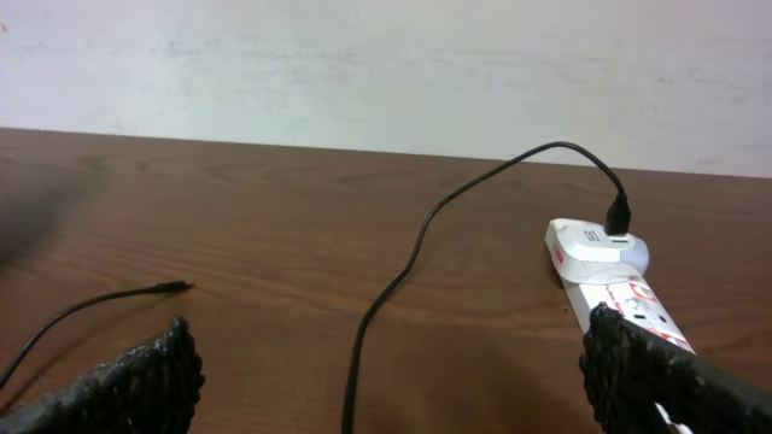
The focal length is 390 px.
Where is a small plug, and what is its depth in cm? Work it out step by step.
Position in the image: (618, 216)
Edge pixels: (615, 234), (623, 195)
Size in the image = sqrt((623 - 615)^2 + (234 - 195)^2) = 40 px
Actual size: about 3.3 cm
Depth = focal length * actual size / size in the image = 390 * 3.3 / 40 = 32.2 cm
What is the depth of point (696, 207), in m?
0.480
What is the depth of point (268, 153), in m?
0.609
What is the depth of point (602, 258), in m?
0.314
